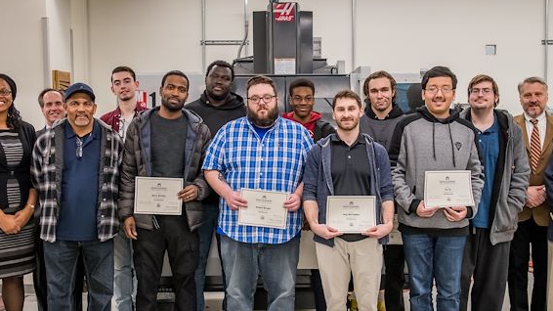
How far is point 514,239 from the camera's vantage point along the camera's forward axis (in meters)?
3.72

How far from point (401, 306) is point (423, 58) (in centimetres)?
468

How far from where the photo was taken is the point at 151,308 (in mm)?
3360

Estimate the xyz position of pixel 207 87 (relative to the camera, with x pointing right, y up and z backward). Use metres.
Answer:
(-0.44, 0.44, -3.72)

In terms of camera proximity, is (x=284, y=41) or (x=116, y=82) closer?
(x=116, y=82)

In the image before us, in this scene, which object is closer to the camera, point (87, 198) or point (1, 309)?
point (87, 198)

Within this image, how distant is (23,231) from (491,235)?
2.67 metres

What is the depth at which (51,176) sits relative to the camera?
10.3 ft

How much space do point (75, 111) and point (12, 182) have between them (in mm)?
530

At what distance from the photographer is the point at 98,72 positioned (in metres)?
7.53

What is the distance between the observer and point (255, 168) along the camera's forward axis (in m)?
3.14

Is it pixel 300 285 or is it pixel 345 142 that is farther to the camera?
pixel 300 285

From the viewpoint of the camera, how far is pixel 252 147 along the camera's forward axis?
3151 mm

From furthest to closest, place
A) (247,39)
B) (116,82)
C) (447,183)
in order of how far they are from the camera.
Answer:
(247,39), (116,82), (447,183)

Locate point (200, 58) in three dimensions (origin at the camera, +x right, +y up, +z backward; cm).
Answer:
(-100, 128, -761)

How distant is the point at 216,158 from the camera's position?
321cm

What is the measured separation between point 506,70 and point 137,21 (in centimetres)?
491

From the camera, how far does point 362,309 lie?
311 centimetres

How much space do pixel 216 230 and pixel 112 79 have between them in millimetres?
1349

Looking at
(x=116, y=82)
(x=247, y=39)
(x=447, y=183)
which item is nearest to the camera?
(x=447, y=183)

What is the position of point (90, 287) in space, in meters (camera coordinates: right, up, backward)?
(-1.07, -0.76, -3.31)

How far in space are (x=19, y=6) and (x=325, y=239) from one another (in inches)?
159

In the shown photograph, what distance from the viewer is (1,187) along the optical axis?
10.3 feet
